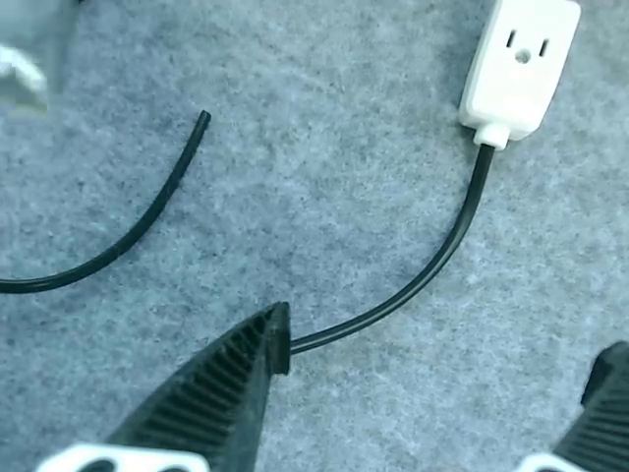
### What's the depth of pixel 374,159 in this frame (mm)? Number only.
167

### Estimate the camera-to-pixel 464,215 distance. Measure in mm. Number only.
163

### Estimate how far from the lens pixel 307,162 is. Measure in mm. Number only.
165

